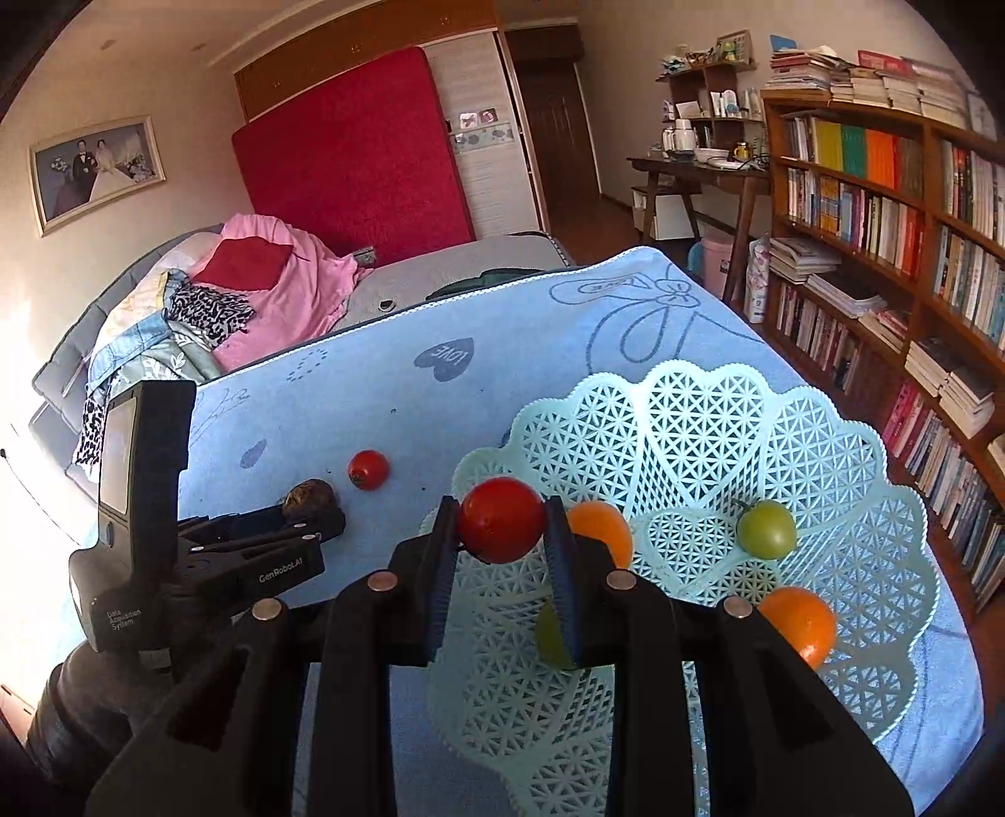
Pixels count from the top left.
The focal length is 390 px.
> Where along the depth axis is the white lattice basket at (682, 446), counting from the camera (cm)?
Roughly 19 cm.
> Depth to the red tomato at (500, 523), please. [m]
It's about 0.11 m away.
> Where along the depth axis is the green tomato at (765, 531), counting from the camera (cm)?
14 cm.
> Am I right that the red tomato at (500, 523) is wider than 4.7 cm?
No
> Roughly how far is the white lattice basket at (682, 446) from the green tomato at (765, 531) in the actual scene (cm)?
Best guess: 7 cm.
